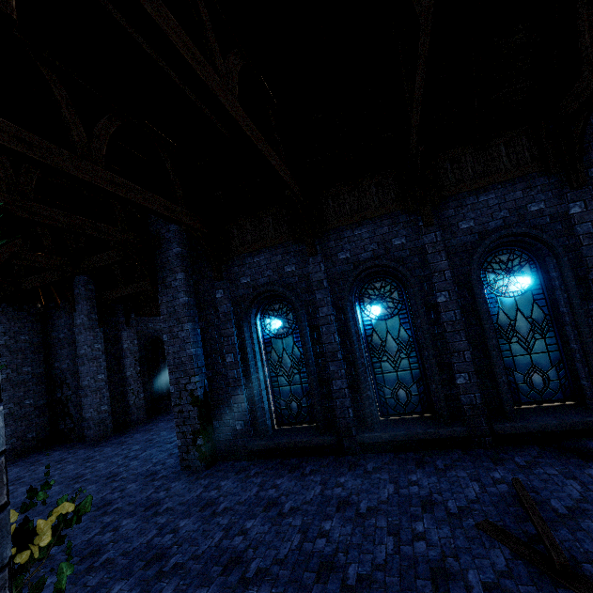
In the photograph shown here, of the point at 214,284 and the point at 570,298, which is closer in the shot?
the point at 570,298

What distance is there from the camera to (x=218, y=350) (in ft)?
29.9

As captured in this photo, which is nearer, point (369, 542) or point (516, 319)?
point (369, 542)

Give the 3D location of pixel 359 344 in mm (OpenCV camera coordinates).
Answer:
(1630, 1250, 7770)

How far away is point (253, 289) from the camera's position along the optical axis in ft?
29.1

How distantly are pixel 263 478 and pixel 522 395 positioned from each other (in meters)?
6.42

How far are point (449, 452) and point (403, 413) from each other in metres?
1.28

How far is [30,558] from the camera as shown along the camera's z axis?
1411mm

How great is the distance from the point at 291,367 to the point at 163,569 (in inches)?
196

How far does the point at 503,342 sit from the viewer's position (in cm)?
717

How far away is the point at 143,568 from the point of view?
4.94m

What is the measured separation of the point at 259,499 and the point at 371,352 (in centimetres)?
431

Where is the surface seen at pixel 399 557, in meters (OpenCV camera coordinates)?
(1.44, 3.65, 4.20)

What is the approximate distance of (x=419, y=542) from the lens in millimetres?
4399

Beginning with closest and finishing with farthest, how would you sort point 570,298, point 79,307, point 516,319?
point 570,298 < point 516,319 < point 79,307

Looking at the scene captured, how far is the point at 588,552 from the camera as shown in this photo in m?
3.75

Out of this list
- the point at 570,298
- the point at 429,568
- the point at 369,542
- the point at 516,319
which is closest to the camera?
the point at 429,568

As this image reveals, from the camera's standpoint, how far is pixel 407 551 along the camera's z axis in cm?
429

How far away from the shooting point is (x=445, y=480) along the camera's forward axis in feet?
19.1

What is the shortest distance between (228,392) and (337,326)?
382 centimetres

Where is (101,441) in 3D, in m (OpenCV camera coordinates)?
(-9.02, 6.73, 13.96)

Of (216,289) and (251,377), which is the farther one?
(216,289)

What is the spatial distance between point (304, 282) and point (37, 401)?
15466 millimetres
